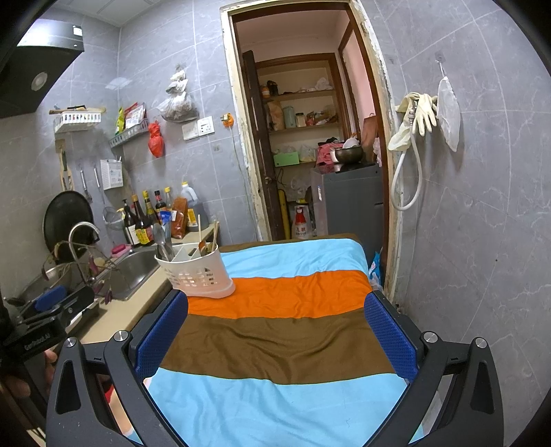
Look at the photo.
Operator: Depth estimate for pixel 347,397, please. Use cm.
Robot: 21.3
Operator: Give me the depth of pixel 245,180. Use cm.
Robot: 101.4
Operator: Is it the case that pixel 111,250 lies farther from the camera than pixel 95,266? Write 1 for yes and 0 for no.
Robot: 1
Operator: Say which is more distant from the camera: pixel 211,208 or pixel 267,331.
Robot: pixel 211,208
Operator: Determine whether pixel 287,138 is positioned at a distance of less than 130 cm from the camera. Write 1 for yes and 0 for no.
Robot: 0
